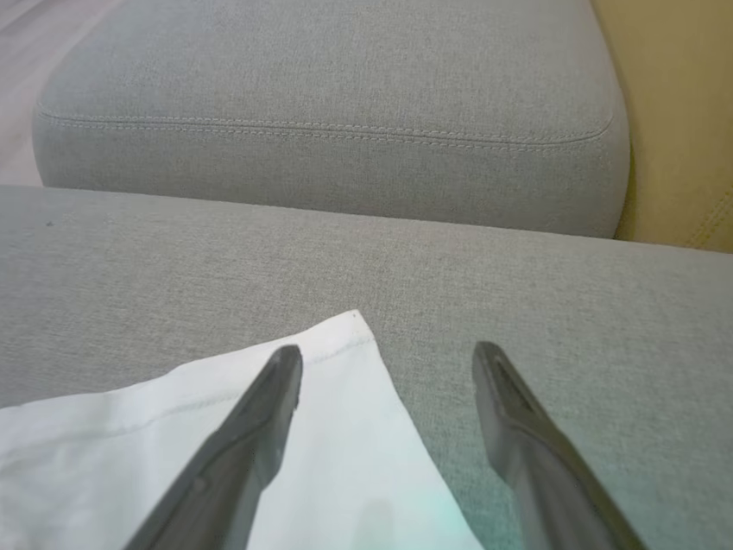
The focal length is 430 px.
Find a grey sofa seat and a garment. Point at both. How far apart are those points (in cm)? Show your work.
Grey sofa seat: at (408, 97), depth ≈ 33.2 cm
Garment: at (363, 535), depth ≈ 12.5 cm
Gap in the image plane ≈ 24.1 cm
Depth gap = 33.2 - 12.5 = 20.7 cm
Total distance = √(gap in the image plane² + depth gap²) = √(24.1² + 20.7²) = 31.8 cm
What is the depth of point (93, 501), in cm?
13.0
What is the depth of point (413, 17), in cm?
36.8
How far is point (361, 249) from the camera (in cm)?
20.4
